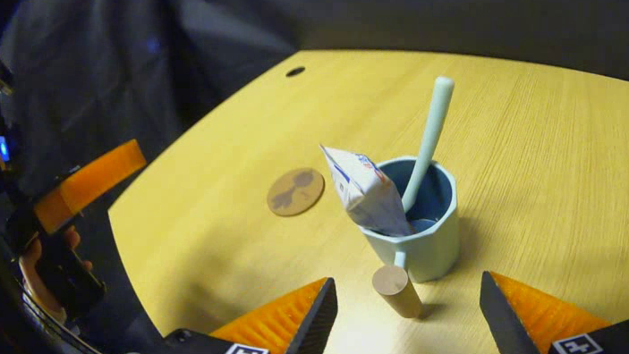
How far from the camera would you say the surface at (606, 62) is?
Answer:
26.6 centimeters, roughly.
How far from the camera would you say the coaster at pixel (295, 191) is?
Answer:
38.1 centimeters, roughly.
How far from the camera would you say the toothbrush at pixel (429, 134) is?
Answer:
16.6 centimeters, roughly.
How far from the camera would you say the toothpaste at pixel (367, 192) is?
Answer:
13.9 centimeters, roughly.
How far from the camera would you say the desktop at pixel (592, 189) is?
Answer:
18.4 centimeters, roughly.
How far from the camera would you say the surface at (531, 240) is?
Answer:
19.3 centimeters, roughly.
